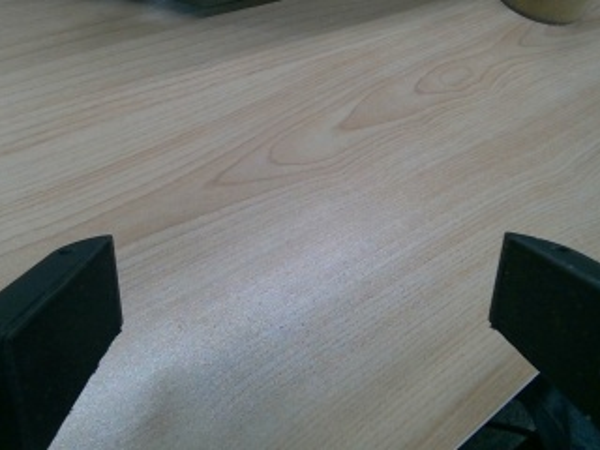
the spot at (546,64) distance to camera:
326 millimetres
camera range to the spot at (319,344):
172 millimetres
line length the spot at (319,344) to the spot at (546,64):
292 millimetres
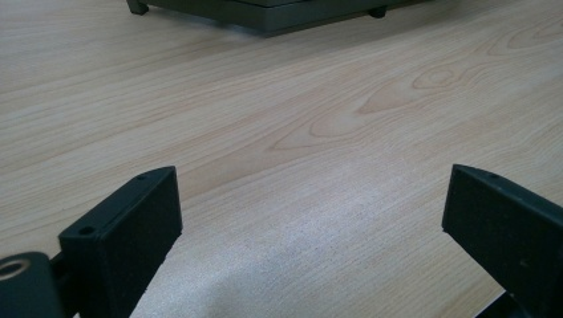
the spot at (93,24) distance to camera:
306 millimetres
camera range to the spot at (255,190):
194 millimetres
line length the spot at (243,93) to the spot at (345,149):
101 millimetres
